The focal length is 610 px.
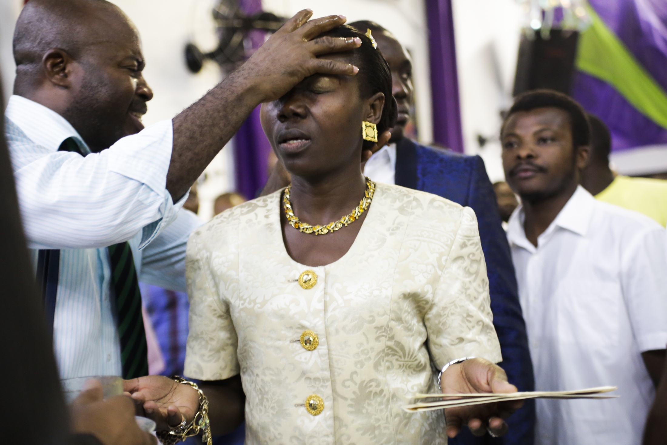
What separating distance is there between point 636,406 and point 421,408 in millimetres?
1311

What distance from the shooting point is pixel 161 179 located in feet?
4.06

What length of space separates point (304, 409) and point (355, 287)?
262 mm

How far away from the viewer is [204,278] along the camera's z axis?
1.33m

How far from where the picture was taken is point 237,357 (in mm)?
1369

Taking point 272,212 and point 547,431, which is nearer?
point 272,212

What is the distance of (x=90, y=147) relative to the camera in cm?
165

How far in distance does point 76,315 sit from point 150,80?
352 cm

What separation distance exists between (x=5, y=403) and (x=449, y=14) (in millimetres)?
7493

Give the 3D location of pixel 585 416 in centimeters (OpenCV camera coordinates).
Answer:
(81, 63, 197)

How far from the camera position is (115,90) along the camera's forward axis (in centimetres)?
157

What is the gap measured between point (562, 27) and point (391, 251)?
689 cm

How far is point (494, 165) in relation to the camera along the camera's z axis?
7.84 m

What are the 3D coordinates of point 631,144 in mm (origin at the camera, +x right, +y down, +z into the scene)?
(3716, -976, 7617)

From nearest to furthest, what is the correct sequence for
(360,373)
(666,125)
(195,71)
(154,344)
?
(360,373)
(154,344)
(195,71)
(666,125)

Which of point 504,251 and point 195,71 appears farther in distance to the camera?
point 195,71

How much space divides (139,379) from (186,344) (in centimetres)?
14

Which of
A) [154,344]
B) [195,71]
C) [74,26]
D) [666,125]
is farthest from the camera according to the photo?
[666,125]

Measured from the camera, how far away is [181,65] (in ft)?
15.8

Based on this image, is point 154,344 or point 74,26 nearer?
point 74,26

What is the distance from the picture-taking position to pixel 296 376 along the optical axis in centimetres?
122

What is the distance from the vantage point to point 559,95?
2.57 m

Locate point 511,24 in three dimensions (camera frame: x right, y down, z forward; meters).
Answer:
(2.43, -2.71, 8.34)
